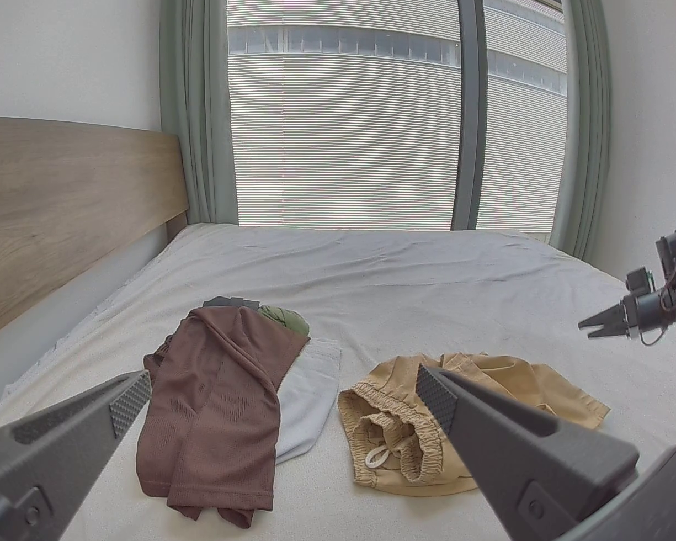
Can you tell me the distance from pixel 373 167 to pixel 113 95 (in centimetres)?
130.0

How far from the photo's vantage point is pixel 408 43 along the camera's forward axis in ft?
4.331

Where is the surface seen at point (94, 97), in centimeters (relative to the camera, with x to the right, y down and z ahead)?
(-73.6, -52.5, 57.1)

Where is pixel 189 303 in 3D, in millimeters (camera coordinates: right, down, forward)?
(-374, 92, 665)

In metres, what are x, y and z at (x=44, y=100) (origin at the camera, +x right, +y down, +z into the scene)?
(-0.691, -0.395, 0.376)

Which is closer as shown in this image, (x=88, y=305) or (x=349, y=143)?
(x=88, y=305)

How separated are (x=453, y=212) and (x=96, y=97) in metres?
1.880

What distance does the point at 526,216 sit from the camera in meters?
1.759

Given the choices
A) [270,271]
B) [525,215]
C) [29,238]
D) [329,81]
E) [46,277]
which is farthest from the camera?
[525,215]

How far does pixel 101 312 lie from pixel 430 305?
33.76 inches

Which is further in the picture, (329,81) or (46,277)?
(329,81)

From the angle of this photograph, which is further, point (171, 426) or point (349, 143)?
point (349, 143)

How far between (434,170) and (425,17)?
2.995 feet

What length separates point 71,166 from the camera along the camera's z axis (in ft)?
1.560

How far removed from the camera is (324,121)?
139.1 centimetres

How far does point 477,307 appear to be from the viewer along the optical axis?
804 millimetres

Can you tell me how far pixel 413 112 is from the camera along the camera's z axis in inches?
57.95

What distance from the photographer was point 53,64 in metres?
0.369

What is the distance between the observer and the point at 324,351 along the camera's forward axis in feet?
1.816

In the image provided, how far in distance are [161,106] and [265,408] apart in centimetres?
141.0

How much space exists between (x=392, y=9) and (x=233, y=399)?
1900mm

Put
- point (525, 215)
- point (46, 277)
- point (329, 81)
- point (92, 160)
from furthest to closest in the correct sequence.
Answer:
point (525, 215) → point (329, 81) → point (92, 160) → point (46, 277)

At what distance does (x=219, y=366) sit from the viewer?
1.468 feet
